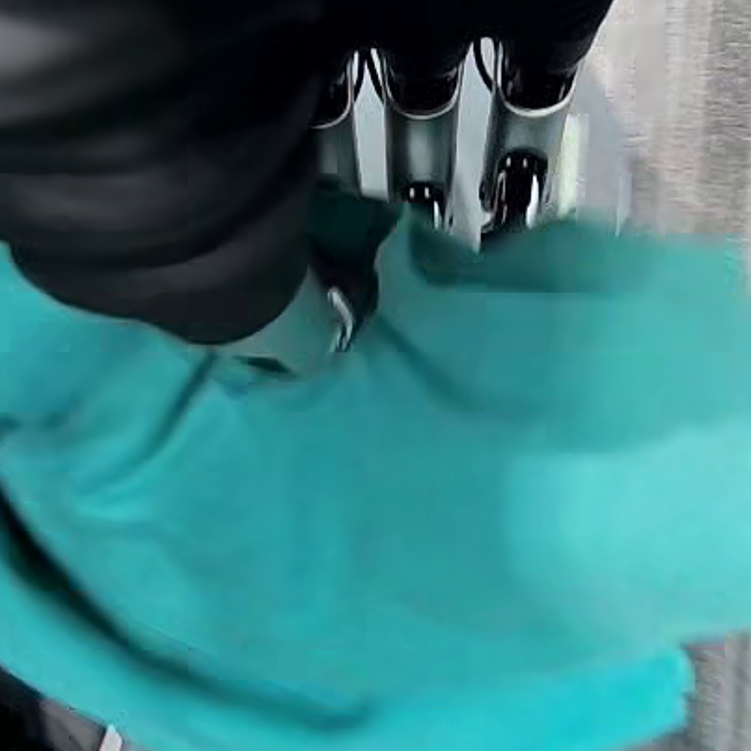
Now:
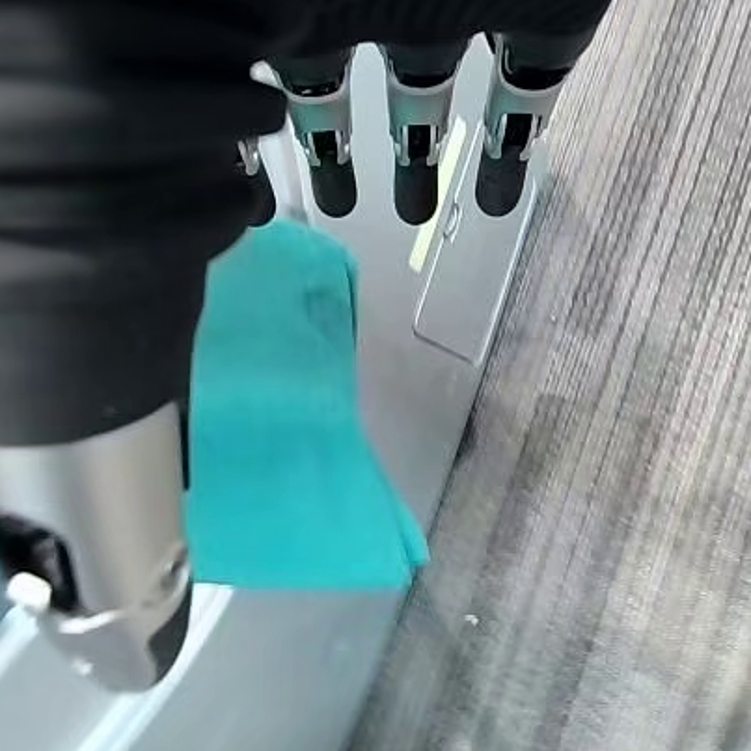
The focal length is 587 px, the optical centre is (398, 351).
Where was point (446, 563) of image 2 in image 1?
hidden
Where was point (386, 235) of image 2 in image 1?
hidden
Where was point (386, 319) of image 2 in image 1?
hidden
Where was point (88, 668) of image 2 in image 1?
moved
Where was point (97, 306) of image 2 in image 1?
on the gripper
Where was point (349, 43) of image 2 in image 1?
on the gripper
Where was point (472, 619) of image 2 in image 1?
hidden
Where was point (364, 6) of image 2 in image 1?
on the gripper
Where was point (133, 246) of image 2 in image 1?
on the gripper
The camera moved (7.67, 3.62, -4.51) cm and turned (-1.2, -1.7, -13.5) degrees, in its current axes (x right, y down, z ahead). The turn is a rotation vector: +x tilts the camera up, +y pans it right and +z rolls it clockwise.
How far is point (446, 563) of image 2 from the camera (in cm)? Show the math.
Match in image 1: hidden, so can't triangulate
Estimated depth ≈ 41.4 cm
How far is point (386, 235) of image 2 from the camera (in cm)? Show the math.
Match in image 1: hidden, so can't triangulate
Estimated depth ≈ 29.9 cm
